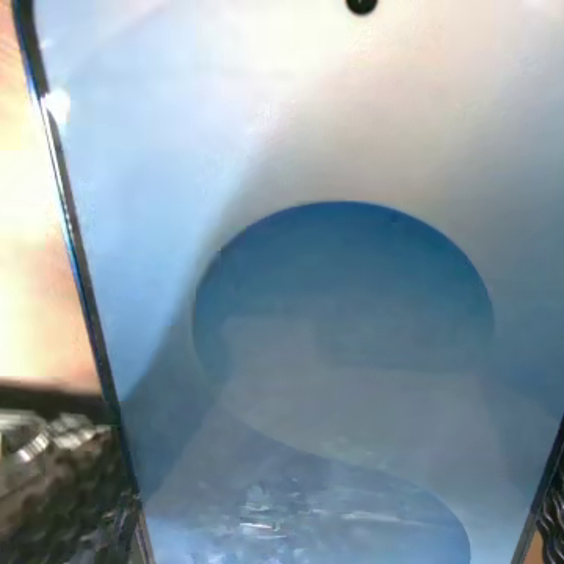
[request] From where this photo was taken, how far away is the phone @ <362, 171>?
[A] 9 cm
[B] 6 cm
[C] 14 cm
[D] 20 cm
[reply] [B]
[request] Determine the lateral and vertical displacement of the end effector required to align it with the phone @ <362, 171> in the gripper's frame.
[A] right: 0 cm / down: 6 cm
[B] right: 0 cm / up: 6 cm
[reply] [B]
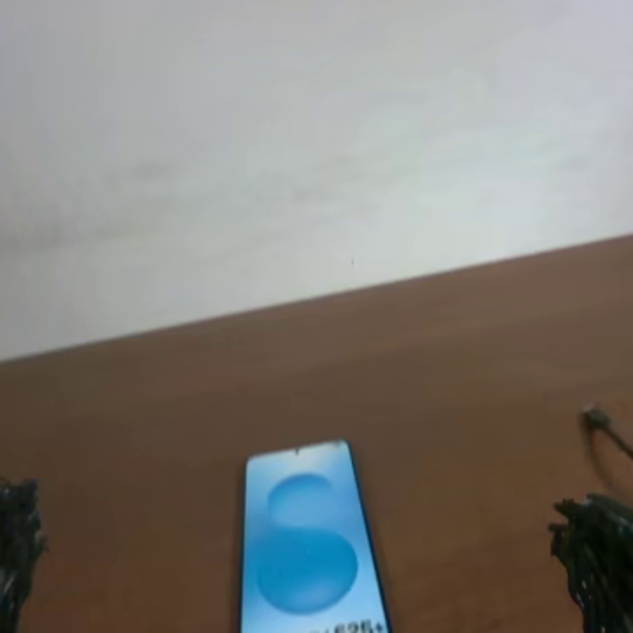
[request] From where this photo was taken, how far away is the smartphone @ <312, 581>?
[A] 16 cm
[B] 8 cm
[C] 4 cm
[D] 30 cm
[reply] [D]
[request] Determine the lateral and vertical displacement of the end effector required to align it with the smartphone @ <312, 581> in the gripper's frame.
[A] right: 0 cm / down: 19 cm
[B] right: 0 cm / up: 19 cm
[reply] [A]
